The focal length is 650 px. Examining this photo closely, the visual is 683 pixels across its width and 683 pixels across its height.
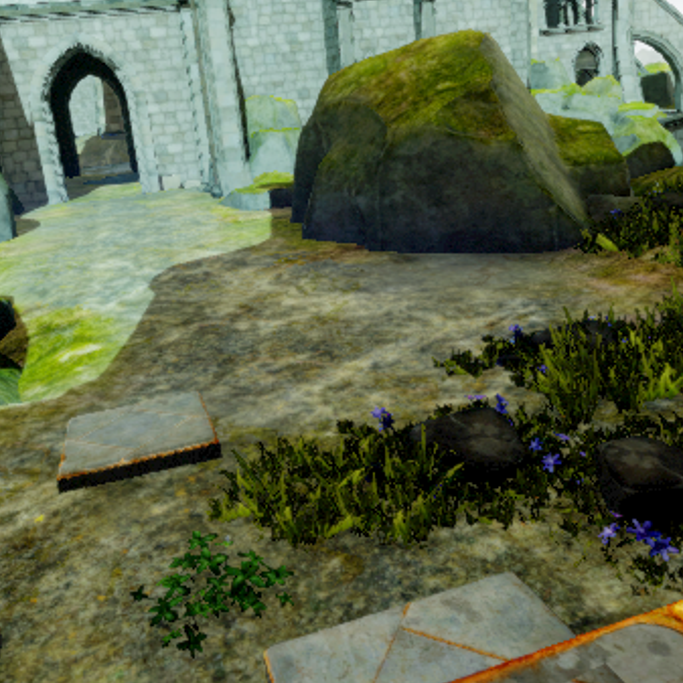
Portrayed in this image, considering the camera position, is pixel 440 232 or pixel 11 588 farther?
pixel 440 232

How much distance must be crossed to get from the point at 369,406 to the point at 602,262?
4.60 meters

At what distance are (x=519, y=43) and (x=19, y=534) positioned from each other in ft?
81.5

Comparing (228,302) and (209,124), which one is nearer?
(228,302)

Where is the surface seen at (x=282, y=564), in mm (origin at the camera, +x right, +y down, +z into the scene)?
(-300, 1070, 3330)

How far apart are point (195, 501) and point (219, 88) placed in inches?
587

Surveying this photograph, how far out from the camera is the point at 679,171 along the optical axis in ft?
41.3

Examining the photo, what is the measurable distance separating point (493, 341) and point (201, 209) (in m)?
11.2

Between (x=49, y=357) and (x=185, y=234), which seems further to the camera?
(x=185, y=234)

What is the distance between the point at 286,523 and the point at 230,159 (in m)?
15.2

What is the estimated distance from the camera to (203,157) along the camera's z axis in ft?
67.4

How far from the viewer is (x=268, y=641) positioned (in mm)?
2900

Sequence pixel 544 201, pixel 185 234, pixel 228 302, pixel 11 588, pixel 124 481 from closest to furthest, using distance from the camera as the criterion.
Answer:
1. pixel 11 588
2. pixel 124 481
3. pixel 228 302
4. pixel 544 201
5. pixel 185 234

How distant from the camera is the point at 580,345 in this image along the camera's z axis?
4903 mm

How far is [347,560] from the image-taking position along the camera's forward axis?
10.9ft

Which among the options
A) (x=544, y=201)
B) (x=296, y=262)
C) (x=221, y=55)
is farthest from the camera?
(x=221, y=55)

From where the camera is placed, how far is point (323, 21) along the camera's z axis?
22037 millimetres

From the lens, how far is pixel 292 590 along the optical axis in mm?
3162

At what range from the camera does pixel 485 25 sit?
23108 millimetres

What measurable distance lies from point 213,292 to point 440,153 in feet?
13.4

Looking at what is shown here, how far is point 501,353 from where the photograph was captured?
5.85 m

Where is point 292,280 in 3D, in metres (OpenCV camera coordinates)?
(-0.69, -0.88, 8.93)

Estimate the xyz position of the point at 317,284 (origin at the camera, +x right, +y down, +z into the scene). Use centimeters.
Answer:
(-34, -79, 864)
